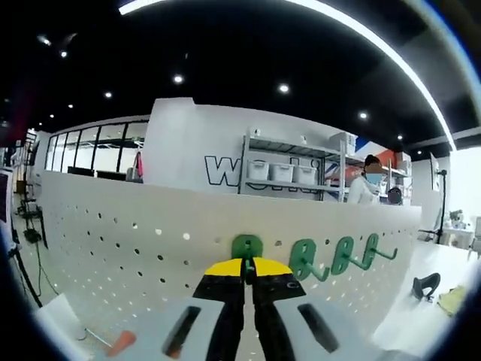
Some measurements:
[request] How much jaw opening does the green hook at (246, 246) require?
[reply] I'd estimate 2.5 centimeters.
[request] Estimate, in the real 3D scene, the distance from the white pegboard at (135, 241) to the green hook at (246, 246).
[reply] They're about 10.3 centimeters apart.
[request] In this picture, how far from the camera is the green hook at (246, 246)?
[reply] Estimated at 12.3 centimeters.
